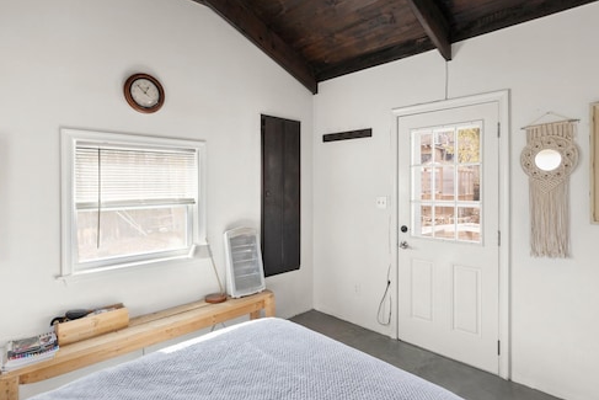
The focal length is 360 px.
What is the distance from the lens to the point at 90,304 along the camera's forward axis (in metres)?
2.56

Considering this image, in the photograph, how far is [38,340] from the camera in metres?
2.16

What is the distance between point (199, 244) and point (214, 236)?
17 cm

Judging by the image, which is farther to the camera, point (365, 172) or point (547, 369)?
point (365, 172)

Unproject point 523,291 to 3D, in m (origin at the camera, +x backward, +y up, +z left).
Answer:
(-2.57, -0.67, -1.65)

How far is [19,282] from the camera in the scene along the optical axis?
2.29 metres

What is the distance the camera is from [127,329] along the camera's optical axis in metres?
2.50

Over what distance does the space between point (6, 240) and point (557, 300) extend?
365 cm

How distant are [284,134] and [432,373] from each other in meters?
2.60

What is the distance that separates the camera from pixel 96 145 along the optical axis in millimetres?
2601

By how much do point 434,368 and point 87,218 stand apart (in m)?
2.89

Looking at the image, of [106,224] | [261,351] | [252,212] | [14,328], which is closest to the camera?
[261,351]

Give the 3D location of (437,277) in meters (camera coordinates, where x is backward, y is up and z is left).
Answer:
(-3.06, -0.68, -1.20)

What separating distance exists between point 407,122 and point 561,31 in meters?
1.23

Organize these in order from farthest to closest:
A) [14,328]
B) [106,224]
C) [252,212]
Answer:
[252,212] > [106,224] > [14,328]

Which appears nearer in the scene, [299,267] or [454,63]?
[454,63]

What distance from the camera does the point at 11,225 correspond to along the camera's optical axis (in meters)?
2.26

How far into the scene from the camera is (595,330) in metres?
2.25

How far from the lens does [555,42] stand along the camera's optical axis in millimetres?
2422

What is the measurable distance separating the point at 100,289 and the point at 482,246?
9.61 feet

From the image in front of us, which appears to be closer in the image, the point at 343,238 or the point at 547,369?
the point at 547,369

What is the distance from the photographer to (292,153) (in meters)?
3.87

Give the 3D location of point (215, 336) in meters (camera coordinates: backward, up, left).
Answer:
(-1.85, -0.72, 0.44)
